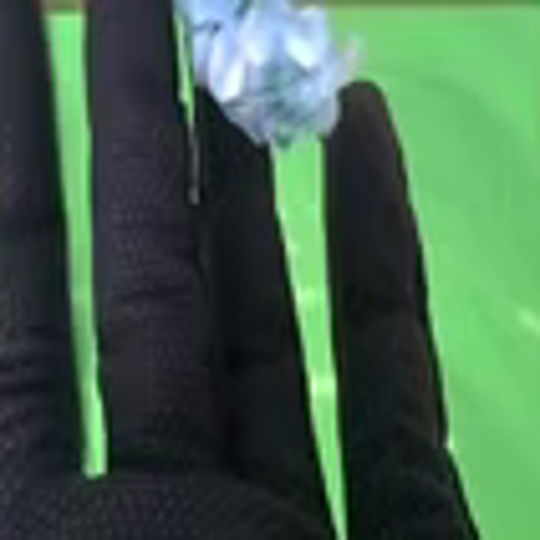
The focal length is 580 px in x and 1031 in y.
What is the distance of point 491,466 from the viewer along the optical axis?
1.146m

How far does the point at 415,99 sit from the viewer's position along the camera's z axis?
1.053 meters

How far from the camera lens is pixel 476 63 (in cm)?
106.7

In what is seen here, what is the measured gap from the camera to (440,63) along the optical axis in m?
1.054

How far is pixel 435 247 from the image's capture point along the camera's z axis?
1.088 m

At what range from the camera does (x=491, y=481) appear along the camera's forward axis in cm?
114.8

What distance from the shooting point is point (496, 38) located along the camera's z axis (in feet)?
3.508

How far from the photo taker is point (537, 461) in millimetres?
1166

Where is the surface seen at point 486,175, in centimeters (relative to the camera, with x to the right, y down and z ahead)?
(40.4, -10.1, 109.5)

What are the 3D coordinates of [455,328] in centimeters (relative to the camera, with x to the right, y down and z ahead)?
(34.8, 6.0, 111.0)

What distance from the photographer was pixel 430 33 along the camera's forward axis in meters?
1.044
